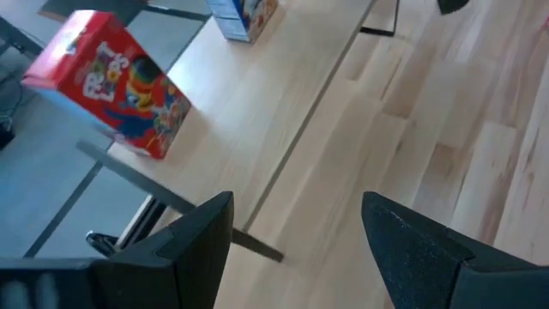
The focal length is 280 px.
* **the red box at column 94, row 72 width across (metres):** 0.075
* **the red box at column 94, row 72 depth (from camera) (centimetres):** 20.7
